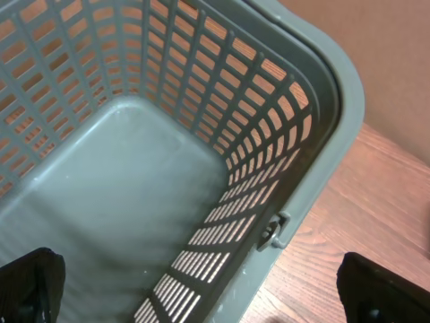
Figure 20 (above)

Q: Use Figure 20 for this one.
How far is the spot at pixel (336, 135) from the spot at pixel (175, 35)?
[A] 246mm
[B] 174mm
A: [A]
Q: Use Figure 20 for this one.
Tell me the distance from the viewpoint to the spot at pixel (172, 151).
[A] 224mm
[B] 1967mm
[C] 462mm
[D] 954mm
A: [C]
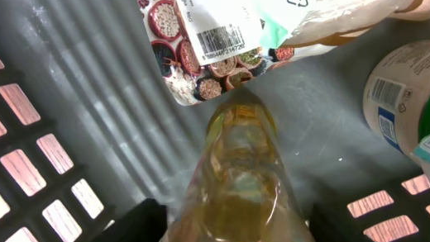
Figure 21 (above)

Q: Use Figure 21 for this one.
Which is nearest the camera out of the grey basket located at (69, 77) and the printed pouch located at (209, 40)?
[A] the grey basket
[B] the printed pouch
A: [B]
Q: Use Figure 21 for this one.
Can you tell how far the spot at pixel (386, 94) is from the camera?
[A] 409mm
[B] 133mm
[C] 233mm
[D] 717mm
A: [B]
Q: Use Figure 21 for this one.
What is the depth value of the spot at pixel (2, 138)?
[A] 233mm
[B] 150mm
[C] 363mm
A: [B]
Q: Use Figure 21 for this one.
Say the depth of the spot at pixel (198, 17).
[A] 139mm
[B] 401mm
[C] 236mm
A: [A]
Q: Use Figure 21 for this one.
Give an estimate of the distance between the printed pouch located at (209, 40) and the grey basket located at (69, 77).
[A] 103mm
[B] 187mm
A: [A]
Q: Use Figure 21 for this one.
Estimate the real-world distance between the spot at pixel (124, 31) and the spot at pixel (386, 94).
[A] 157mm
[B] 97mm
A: [A]
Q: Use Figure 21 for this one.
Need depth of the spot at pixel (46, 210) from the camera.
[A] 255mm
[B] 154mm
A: [B]
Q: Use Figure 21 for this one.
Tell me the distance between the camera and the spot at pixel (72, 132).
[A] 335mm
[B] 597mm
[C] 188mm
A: [C]
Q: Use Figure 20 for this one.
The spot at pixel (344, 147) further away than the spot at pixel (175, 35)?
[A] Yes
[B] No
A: [B]
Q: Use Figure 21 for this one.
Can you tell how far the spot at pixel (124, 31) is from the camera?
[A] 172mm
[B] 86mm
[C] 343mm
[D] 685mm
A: [A]
